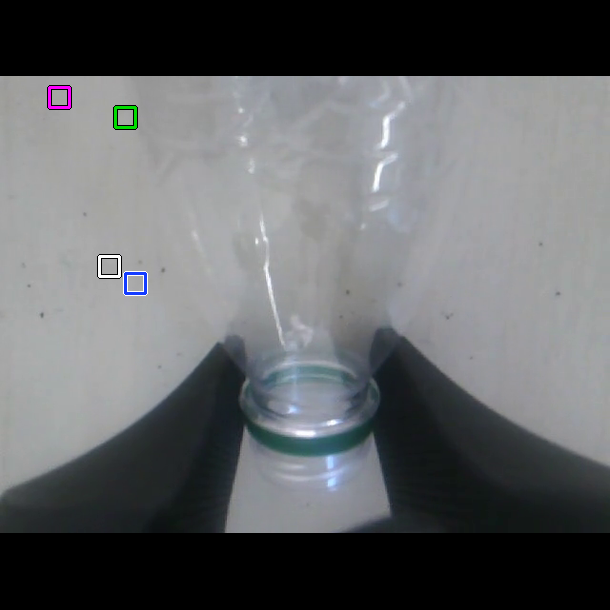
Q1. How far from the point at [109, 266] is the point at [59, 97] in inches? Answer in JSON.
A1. {"answer_in": 2.0}

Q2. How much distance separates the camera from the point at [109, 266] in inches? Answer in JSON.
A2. {"answer_in": 5.5}

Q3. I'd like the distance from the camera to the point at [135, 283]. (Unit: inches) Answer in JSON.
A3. {"answer_in": 5.4}

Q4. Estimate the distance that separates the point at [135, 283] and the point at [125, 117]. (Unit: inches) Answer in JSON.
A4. {"answer_in": 1.8}

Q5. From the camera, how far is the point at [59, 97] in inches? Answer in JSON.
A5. {"answer_in": 5.4}

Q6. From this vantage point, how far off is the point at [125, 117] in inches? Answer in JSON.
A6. {"answer_in": 5.3}

